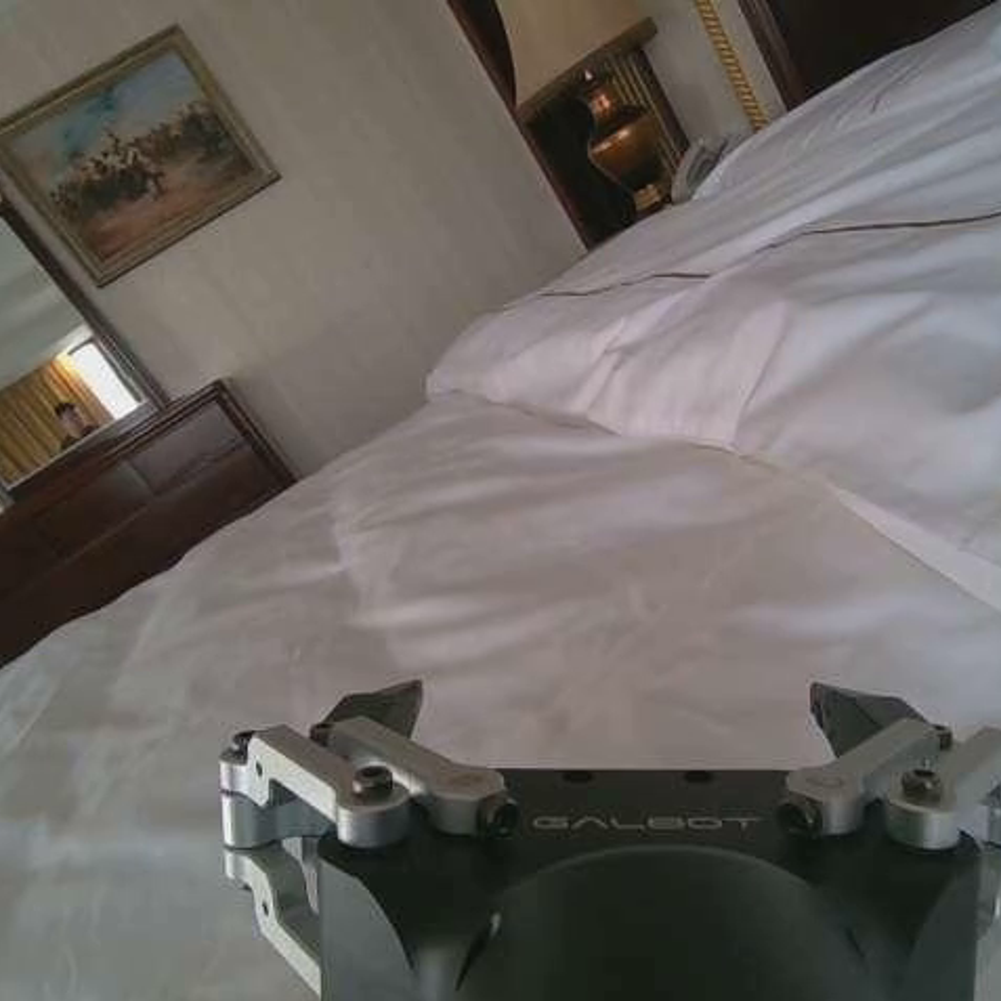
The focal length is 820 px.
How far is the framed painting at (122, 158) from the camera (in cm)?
300.7
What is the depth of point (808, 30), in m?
1.762
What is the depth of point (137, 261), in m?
3.102
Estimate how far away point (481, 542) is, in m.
0.634
